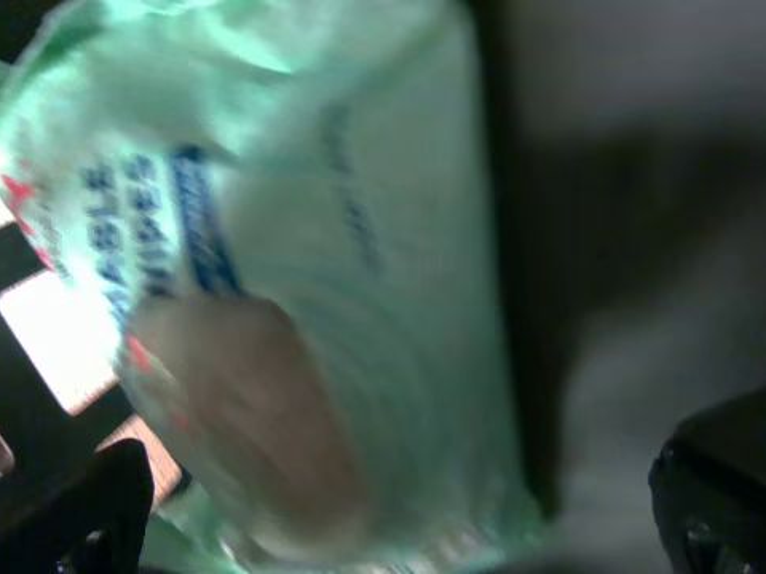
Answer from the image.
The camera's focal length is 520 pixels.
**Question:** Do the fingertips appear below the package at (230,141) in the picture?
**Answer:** Yes.

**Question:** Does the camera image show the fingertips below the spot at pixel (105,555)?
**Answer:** No.

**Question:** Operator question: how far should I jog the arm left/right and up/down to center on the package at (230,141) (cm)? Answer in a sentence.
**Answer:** Lining the jaws up with the package at (230,141) requires a translation of 1.8 centimetres left and 6.1 centimetres up.

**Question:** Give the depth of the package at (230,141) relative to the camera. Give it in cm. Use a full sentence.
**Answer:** The camera's distance to the package at (230,141) comes out to 5.8 centimetres.

